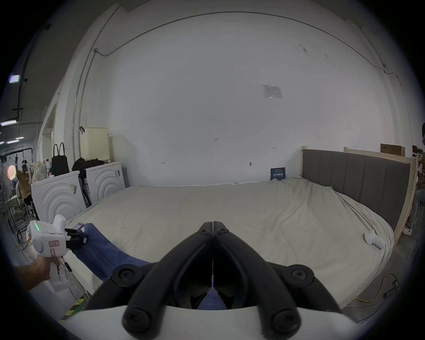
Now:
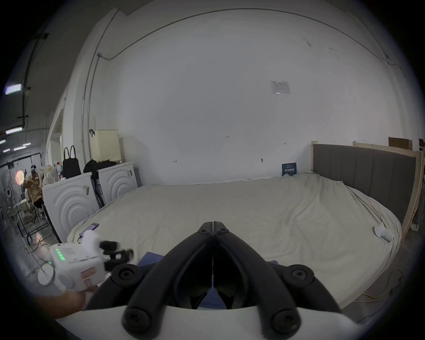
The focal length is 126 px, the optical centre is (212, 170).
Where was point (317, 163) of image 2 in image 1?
[307, 168]
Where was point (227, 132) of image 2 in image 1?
[216, 135]
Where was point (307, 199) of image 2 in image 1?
[294, 205]
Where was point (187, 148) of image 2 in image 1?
[175, 150]
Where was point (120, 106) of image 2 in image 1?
[111, 104]
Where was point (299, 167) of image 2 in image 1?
[288, 172]
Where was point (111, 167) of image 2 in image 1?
[99, 166]
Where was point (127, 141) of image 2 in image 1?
[117, 141]
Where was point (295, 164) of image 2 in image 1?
[284, 169]
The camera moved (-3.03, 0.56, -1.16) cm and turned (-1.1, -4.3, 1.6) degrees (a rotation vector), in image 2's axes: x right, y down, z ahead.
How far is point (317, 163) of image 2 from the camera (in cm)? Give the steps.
Same point in image 1: (307, 168)
Lens distortion: too large to triangulate
Depth by eye ~ 96.6 cm
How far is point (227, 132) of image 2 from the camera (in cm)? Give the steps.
Same point in image 1: (216, 135)
Lens distortion: small
Without the rotation = (216, 135) rotated by (1.1, 4.3, -1.6) degrees = (225, 132)
Disparity in x = 225 - 227 = -2 px, too small to triangulate
Depth by eye ~ 128.6 cm
